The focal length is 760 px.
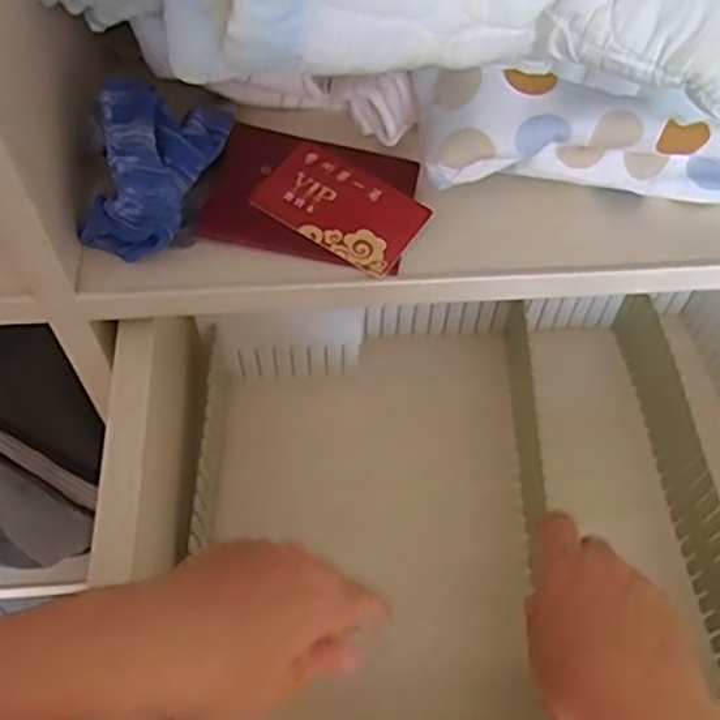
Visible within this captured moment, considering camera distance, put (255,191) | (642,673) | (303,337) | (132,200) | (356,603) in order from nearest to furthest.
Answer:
(642,673), (356,603), (132,200), (255,191), (303,337)

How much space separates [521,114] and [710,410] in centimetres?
34.1

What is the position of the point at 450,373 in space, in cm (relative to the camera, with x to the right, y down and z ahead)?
(7.1, 1.1, 59.3)

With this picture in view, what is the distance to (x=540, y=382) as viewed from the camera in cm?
59.6

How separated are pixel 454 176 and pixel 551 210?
66mm

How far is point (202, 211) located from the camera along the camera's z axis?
1.313 ft

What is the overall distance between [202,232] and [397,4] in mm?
177

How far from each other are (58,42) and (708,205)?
348 mm

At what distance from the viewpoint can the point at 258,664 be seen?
11.19 inches

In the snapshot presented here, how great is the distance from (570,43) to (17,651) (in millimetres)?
297

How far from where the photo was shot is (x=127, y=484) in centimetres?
36.8

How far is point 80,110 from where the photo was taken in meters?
0.39

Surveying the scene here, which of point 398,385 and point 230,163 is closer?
point 230,163

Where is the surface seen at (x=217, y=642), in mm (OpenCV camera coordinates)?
(-52, 103, 275)

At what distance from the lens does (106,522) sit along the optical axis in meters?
0.36

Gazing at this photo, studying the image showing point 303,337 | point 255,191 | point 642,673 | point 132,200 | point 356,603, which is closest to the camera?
point 642,673

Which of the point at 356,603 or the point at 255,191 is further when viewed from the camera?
the point at 255,191

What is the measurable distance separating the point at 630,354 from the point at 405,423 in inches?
7.39

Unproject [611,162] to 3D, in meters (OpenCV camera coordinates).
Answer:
(0.131, -0.103, 0.394)

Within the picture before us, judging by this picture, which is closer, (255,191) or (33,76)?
(33,76)

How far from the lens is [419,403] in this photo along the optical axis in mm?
581

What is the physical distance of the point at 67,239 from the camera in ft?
1.23

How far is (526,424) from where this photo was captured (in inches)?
22.29
